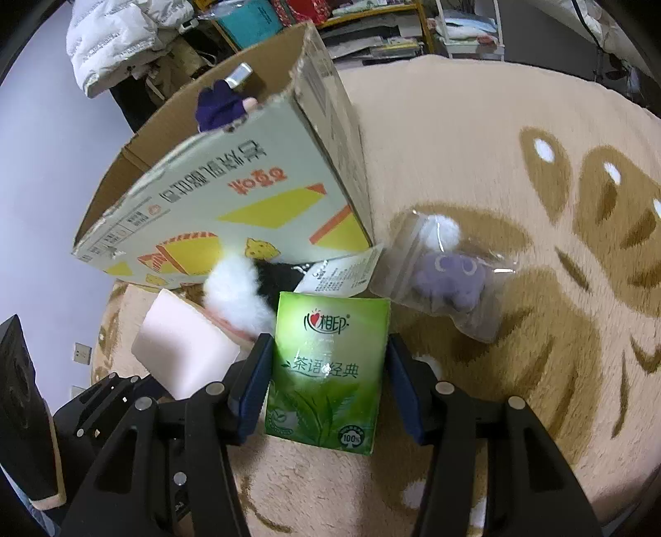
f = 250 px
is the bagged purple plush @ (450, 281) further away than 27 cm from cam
nope

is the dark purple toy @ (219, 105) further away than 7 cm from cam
yep

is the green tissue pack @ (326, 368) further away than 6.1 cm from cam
yep

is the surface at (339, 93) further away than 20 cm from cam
nope

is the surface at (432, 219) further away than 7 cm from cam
yep

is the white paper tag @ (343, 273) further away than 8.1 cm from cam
yep

